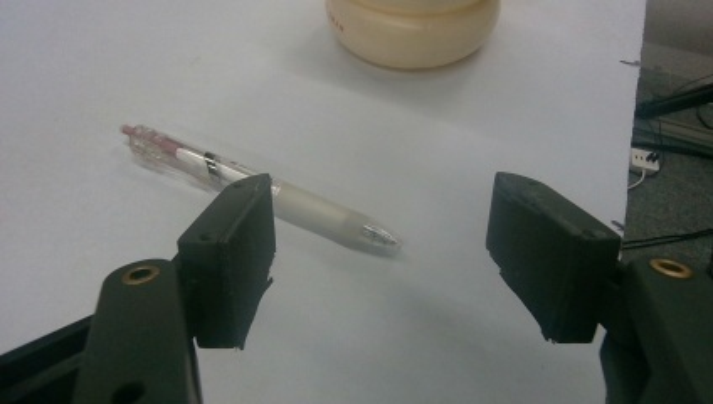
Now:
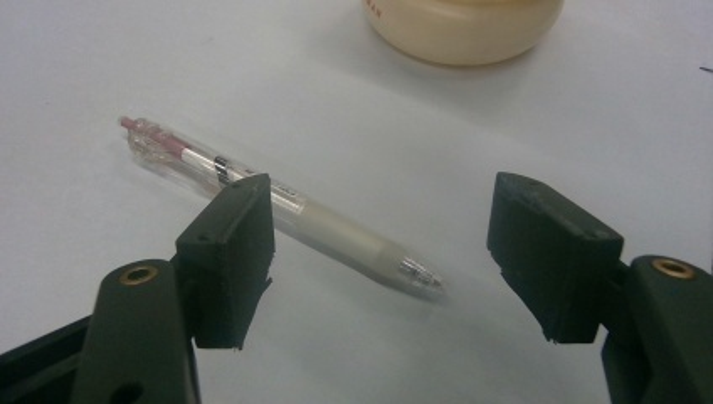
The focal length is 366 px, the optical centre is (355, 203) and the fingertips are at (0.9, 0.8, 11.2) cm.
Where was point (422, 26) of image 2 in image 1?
[379, 36]
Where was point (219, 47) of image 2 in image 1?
[205, 64]
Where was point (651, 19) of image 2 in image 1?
[579, 22]
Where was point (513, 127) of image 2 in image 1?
[465, 119]
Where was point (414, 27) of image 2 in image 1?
[372, 38]
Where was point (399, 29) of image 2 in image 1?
[361, 41]
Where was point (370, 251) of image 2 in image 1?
[336, 220]
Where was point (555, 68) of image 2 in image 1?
[498, 66]
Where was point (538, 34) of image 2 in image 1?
[480, 38]
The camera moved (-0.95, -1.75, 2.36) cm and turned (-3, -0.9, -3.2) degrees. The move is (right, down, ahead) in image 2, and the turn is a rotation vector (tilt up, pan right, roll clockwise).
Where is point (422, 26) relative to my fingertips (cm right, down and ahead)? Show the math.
Same point in image 1: (379, 36)
Lens distortion: small
With the camera's turn undone = (379, 36) rotated by (3, 0.9, 3.2) degrees = (396, 14)
Parallax in x = 396 - 422 = -26 px
Pixels from centre = 396 - 355 = 41 px
Depth = (focal length * move right - pixels from centre * move ahead) / parallax = (366 * (-0.95) - 41 * 2.36) / (-26) = (-347.7 - 96.76) / (-26) = -444.46 / (-26) = 17.1 cm
Right of the camera = (x - centre x) * depth / focal length = (422 - 355) * 17.1 / 366 = 3.1 cm
Down from the camera = (y - centre y) * depth / focal length = (26 - 203) * 17.1 / 366 = -8.3 cm
Offset = (right, down, depth) - fingertips = (3.1, -8.3, 17.1) - (0.9, 0.8, 11.2) = (2.2, -9.1, 5.9) cm
Between the fingers? no
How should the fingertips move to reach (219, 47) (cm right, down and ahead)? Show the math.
Same point in image 1: (205, 64)
Lens distortion: small
With the camera's turn undone = (205, 64) rotated by (3, 0.9, 3.2) degrees = (217, 34)
Parallax in y = 34 - 47 = -13 px
Pixels from centre = 34 - 203 = -169 px
Depth = (focal length * move down - pixels from centre * move ahead) / parallax = (366 * (-1.75) - (-169) * 2.36) / (-13) = (-640.5 - (-398.84)) / (-13) = -241.66 / (-13) = 18.6 cm
Right of the camera = (x - centre x) * depth / focal length = (219 - 355) * 18.6 / 366 = -6.9 cm
Down from the camera = (y - centre y) * depth / focal length = (47 - 203) * 18.6 / 366 = -7.9 cm
Offset = (right, down, depth) - fingertips = (-6.9, -7.9, 18.6) - (0.9, 0.8, 11.2) = (-7.8, -8.7, 7.4) cm
Between the fingers? no
